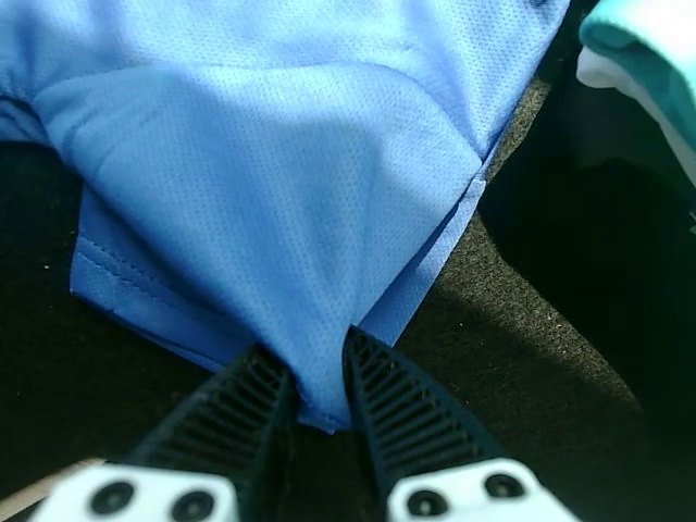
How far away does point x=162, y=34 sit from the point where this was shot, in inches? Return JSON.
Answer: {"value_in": 5.5}
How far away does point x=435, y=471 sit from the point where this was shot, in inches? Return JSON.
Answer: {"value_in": 3.3}
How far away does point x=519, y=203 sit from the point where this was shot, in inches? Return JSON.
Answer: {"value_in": 7.2}
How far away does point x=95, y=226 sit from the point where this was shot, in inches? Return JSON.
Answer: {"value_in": 6.0}
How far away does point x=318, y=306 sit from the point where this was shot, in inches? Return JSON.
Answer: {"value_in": 4.9}
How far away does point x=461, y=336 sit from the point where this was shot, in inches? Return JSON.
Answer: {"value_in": 7.5}
